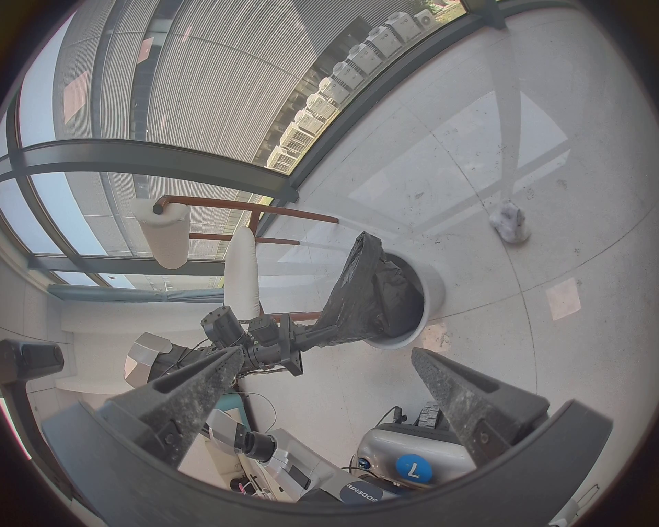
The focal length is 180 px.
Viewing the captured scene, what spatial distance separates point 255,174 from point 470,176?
100.0 cm

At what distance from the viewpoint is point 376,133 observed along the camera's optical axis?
658 mm

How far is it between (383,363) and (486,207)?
24.88 inches

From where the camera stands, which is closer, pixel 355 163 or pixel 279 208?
pixel 279 208

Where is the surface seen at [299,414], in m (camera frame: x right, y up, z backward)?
(-0.214, -1.060, -1.014)

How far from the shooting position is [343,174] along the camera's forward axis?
806mm

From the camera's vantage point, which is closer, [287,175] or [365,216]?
[365,216]

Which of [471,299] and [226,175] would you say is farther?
[226,175]

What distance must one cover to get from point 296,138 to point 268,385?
190.3 centimetres

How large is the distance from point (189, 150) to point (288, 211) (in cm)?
69.0

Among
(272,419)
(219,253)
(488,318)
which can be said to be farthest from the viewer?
(219,253)

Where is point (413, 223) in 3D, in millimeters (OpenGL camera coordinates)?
(281, 138, -562)

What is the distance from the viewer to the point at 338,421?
29.80 inches

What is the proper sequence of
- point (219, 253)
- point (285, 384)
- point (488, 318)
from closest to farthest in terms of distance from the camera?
1. point (488, 318)
2. point (285, 384)
3. point (219, 253)

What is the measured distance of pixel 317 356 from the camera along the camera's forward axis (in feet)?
2.939

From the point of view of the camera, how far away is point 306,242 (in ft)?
3.301

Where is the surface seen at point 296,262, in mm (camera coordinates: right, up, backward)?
(-207, 12, -1077)

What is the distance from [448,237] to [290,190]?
2.976ft

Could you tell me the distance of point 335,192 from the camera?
0.846 metres

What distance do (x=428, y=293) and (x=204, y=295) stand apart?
106.68 inches

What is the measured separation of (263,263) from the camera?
1461 millimetres

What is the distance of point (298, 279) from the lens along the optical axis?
105.1 centimetres

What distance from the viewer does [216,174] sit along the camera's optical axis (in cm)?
73.8
